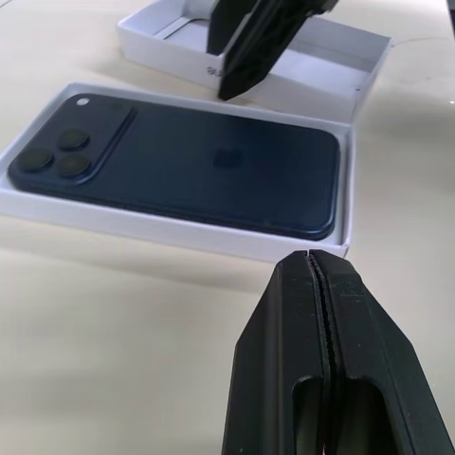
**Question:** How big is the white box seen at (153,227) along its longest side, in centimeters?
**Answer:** I'd say 17.3cm.

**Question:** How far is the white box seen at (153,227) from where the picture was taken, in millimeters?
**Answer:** Its depth is about 169mm.

